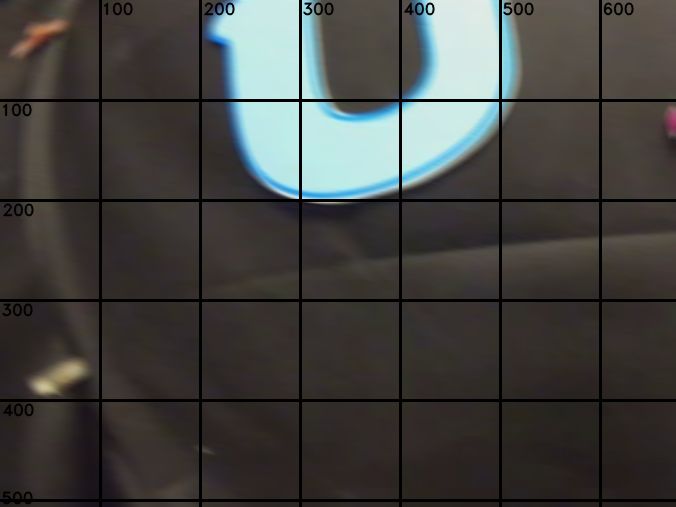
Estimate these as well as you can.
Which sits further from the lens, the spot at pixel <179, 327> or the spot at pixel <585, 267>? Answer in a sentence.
The spot at pixel <179, 327> is further.
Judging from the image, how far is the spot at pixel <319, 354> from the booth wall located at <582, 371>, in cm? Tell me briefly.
Approximately 26.1 centimetres.
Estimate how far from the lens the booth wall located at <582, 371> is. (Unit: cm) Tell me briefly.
34.2 centimetres.
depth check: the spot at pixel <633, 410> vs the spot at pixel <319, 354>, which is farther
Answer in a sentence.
The more distant is the spot at pixel <319, 354>.
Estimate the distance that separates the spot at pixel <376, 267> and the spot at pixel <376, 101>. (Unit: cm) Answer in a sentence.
I'd say 16.4 centimetres.
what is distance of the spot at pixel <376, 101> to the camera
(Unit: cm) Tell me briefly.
Roughly 38.9 centimetres from the viewpoint.
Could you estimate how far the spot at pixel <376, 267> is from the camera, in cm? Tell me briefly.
Roughly 42.0 centimetres.
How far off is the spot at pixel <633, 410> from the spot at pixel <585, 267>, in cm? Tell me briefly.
Estimated: 15.8 centimetres.
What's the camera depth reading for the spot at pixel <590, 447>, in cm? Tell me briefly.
Estimated at 35.3 centimetres.
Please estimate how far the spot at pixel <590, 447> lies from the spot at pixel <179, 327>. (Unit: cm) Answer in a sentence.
It comes to 51.6 centimetres.
